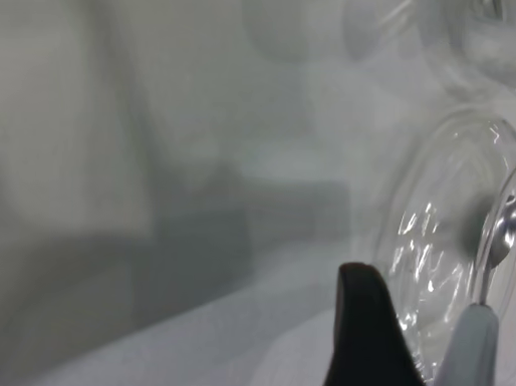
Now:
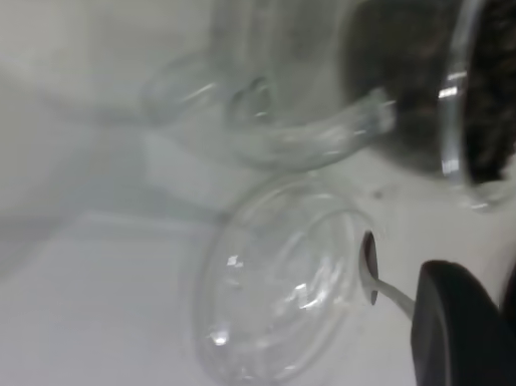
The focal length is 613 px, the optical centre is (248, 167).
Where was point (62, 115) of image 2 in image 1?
[266, 45]
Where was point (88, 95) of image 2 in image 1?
[292, 17]
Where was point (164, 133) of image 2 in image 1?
[361, 67]
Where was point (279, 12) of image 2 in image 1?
out of view
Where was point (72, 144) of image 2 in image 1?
[276, 85]
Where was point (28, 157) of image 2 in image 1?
[233, 104]
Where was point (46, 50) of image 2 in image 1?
out of view
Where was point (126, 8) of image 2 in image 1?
out of view
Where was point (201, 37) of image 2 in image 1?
out of view
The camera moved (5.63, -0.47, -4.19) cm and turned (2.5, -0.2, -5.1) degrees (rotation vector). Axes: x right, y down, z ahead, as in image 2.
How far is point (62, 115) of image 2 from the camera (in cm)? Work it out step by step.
Same point in image 1: (266, 45)
Lens distortion: small
With the camera's turn undone = (266, 45) rotated by (-2.5, 0.2, 5.1) degrees = (278, 75)
Disparity in x = 278 − 62 = 216 px
Pixels from centre = 278 − 248 = 30 px
Depth = (focal length × move right − pixels from centre × move ahead) / disparity = (613 × 5.63 − 30 × (-4.19)) / 216 = (3451.19 − (-125.7)) / 216 = 3576.89 / 216 = 16.6 cm
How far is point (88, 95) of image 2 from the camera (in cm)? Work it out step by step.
Same point in image 1: (292, 17)
Lens distortion: small
With the camera's turn undone = (292, 17) rotated by (-2.5, 0.2, 5.1) degrees = (306, 50)
Disparity in x = 306 − 88 = 218 px
Pixels from centre = 306 − 248 = 58 px
Depth = (focal length × move right − pixels from centre × move ahead) / disparity = (613 × 5.63 − 58 × (-4.19)) / 218 = (3451.19 − (-243.02)) / 218 = 3694.21 / 218 = 16.9 cm
